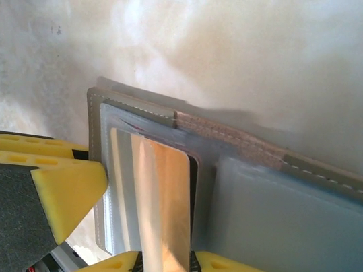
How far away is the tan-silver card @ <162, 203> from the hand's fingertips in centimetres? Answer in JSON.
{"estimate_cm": 2.6}
